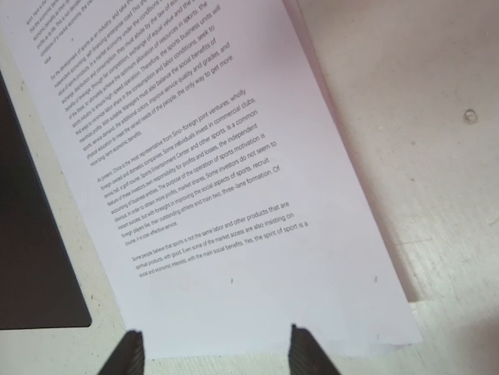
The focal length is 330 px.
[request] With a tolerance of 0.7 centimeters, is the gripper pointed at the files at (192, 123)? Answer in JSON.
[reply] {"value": false}
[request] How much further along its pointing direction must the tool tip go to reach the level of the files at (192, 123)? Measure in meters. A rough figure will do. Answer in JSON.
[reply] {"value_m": 0.13}
